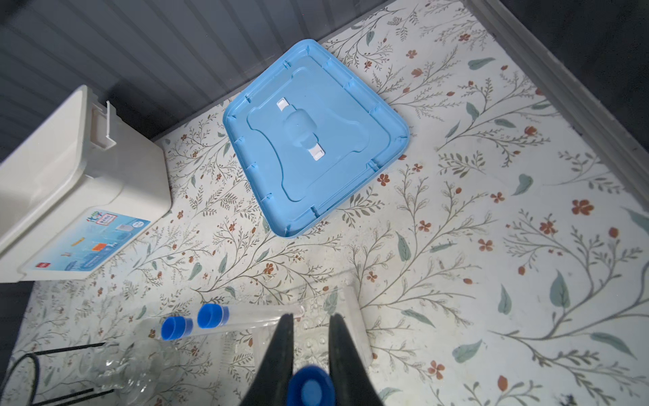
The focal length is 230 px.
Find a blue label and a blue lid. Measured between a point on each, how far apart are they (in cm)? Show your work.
Blue label: at (100, 233), depth: about 42.1 cm
Blue lid: at (316, 133), depth: about 38.7 cm
Difference in the image plane: about 43.1 cm
Depth difference = 42.1 - 38.7 = 3.4 cm
Total distance = sqrt(difference in the image plane^2 + depth difference^2) = sqrt(43.1^2 + 3.4^2) = 43.2 cm
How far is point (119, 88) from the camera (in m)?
0.510
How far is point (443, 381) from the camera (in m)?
0.226
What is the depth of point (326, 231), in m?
0.328
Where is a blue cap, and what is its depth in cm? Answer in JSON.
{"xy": [176, 326], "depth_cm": 17.7}
